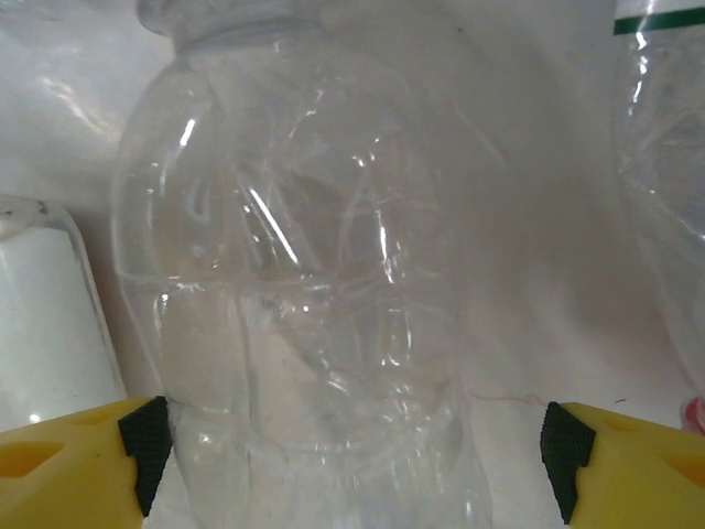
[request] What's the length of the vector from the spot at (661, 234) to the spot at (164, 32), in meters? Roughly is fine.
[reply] The real-world distance between the spot at (661, 234) and the spot at (164, 32) is approximately 0.12 m.
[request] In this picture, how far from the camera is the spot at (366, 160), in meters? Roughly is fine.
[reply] The z-distance from the camera to the spot at (366, 160) is 0.10 m.
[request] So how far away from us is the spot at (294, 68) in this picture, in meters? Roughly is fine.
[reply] Seen from the camera, the spot at (294, 68) lies at a depth of 0.10 m.
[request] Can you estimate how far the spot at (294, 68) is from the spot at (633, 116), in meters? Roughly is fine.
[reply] The spot at (294, 68) lies at a distance from the spot at (633, 116) of about 0.07 m.
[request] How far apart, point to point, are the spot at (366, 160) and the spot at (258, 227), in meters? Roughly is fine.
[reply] The spot at (366, 160) and the spot at (258, 227) are 0.03 m apart.
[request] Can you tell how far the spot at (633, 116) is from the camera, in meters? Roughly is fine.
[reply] The spot at (633, 116) has a depth from the camera of 0.09 m.
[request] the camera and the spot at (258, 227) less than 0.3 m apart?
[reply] Yep
